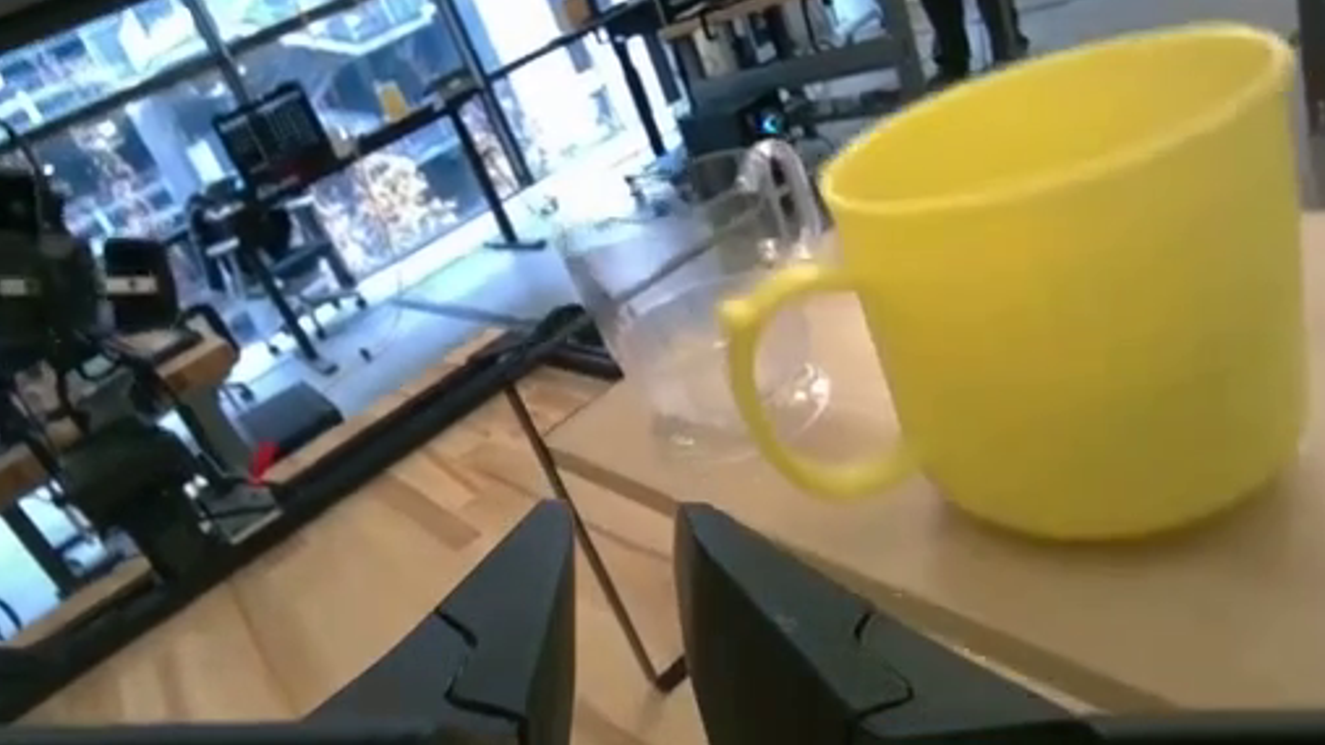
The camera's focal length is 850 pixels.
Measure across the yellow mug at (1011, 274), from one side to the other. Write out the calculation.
Actual size ≈ 11.2 cm
Opposite edges: (1001, 71), (1025, 533)
Size in pixels = √((1025 − 1001)² + (533 − 71)²) = 463 px
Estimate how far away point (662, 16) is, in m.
4.066
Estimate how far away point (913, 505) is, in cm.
22.9
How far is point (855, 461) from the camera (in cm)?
25.5
